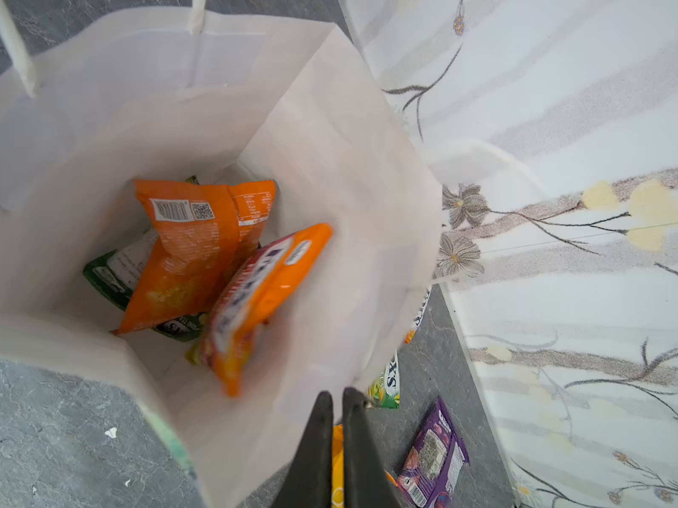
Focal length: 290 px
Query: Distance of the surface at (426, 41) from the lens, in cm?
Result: It's 45.3 centimetres away.
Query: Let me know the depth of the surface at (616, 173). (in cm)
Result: Depth: 36.0 centimetres.
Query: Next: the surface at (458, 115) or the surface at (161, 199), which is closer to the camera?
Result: The nearer one is the surface at (161, 199).
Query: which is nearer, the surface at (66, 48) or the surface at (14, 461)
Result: The surface at (66, 48) is the nearer one.
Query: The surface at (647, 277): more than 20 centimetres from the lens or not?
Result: yes
